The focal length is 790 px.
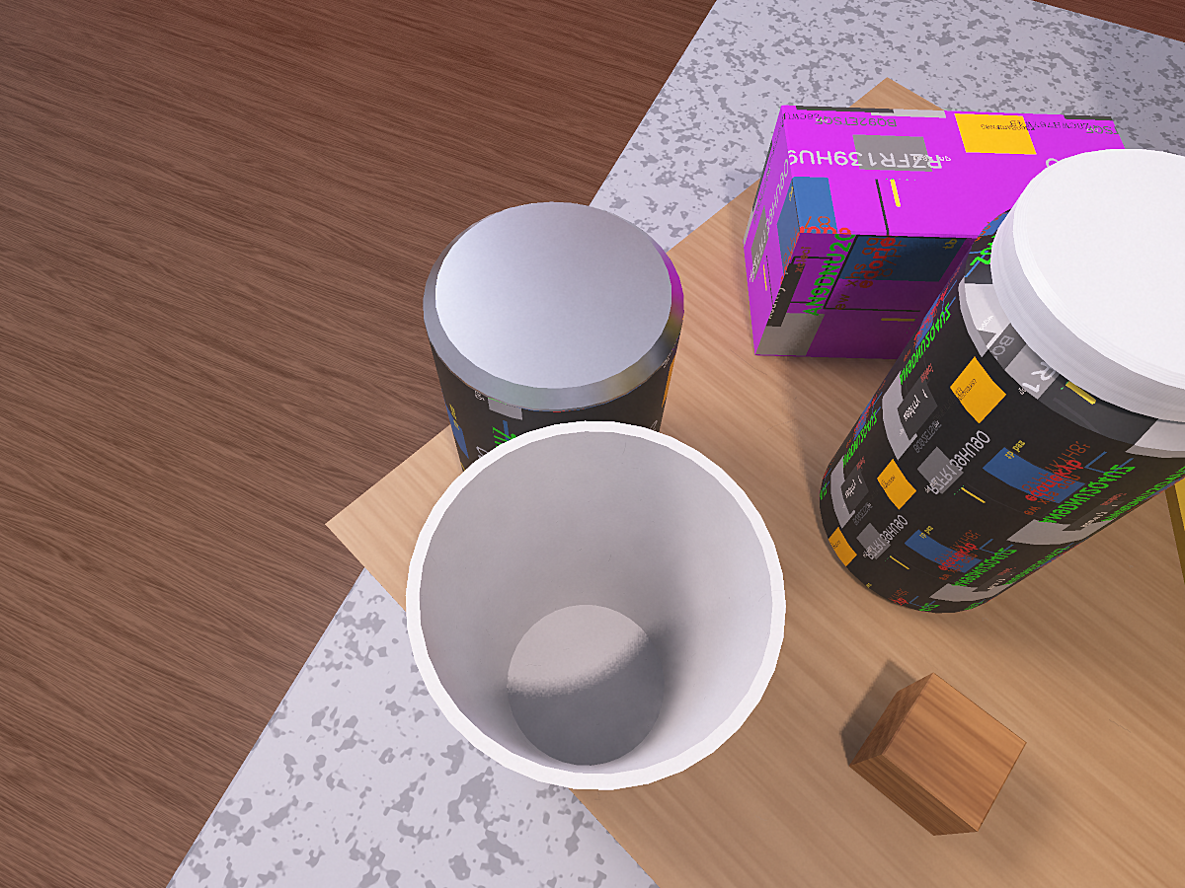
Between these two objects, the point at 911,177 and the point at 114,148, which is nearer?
the point at 911,177

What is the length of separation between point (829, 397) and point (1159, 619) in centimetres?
14.6

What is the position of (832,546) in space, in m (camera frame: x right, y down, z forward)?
(0.091, 0.039, 0.297)

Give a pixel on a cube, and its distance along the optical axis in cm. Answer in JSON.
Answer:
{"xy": [938, 757], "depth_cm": 23.8}

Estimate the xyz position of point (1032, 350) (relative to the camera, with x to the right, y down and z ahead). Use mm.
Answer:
(101, -21, 181)

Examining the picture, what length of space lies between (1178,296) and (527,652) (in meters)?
0.212

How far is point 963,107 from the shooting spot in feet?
1.407

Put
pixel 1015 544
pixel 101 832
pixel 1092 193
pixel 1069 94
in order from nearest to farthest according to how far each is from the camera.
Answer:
pixel 1092 193
pixel 1015 544
pixel 1069 94
pixel 101 832

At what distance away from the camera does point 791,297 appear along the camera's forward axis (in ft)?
1.016

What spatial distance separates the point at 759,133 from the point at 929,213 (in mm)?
157

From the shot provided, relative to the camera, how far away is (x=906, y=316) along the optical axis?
1.047ft

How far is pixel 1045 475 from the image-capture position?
196 mm

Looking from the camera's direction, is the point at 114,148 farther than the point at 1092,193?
Yes

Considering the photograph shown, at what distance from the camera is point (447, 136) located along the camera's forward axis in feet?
4.330

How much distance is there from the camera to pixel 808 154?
29.6 centimetres

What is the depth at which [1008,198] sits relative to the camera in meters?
0.288

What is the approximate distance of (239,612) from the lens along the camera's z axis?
0.930 m

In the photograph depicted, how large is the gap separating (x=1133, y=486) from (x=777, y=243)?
159mm
